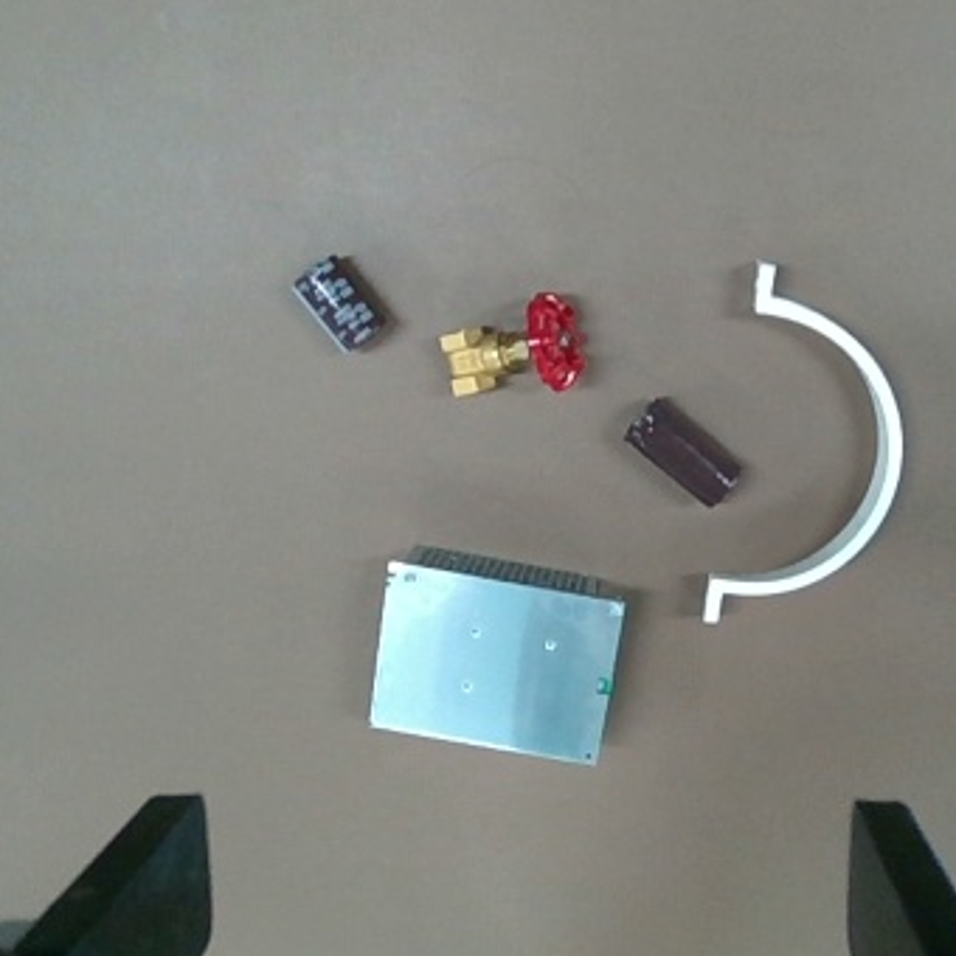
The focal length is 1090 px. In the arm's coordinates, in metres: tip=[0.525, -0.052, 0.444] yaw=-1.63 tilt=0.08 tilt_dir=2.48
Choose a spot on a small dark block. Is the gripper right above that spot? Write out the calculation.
Small dark block: at (664, 434)
Going straight down, the gripper lands at: (616, 433)
Gap right in the image ≈ 0.027 m
Gap up in the image ≈ 0.003 m
Image right, in the arm's axes = (cos(yaw), sin(yaw)) = (cos(-1.63), sin(-1.63)) = (-0.059, -0.998)
Image up, in the arm's axes = (-sin(yaw), cos(yaw)) = (0.998, -0.059)
Move = gap right × image right + gap up × image up = 0.027 × (-0.059, -0.998) + 0.003 × (0.998, -0.059) = (0.001, -0.027) m
Target = tip + move = (0.525, -0.052) + (0.001, -0.027) = (0.526, -0.079) m
Distance to move = √(0.001² + (-0.027)²) = 0.027 m
Lined up (within 0.02 m)? 0.027 ≥ 0.02, so no
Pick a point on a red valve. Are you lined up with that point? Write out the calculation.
Red valve: at (552, 336)
Going straight down, the gripper lands at: (616, 433)
Gap right in the image ≈ -0.029 m
Gap up in the image ≈ 0.057 m
Image right, in the arm's axes = (cos(yaw), sin(yaw)) = (cos(-1.63), sin(-1.63)) = (-0.059, -0.998)
Image up, in the arm's axes = (-sin(yaw), cos(yaw)) = (0.998, -0.059)
Move = gap right × image right + gap up × image up = -0.029 × (-0.059, -0.998) + 0.057 × (0.998, -0.059) = (0.059, 0.026) m
Target = tip + move = (0.525, -0.052) + (0.059, 0.026) = (0.584, -0.026) m
Distance to move = √(0.059² + 0.026²) = 0.064 m
Lined up (within 0.02 m)? 0.064 ≥ 0.02, so no
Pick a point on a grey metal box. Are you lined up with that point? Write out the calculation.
Grey metal box: at (496, 653)
Going straight down, the gripper lands at: (616, 433)
Gap right in the image ≈ -0.066 m
Gap up in the image ≈ -0.115 m
Image right, in the arm's axes = (cos(yaw), sin(yaw)) = (cos(-1.63), sin(-1.63)) = (-0.059, -0.998)
Image up, in the arm's axes = (-sin(yaw), cos(yaw)) = (0.998, -0.059)
Move = gap right × image right + gap up × image up = -0.066 × (-0.059, -0.998) + (-0.115) × (0.998, -0.059) = (-0.111, 0.073) m
Target = tip + move = (0.525, -0.052) + (-0.111, 0.073) = (0.414, 0.021) m
Distance to move = √((-0.111)² + 0.073²) = 0.133 m
Lined up (within 0.02 m)? 0.133 ≥ 0.02, so no
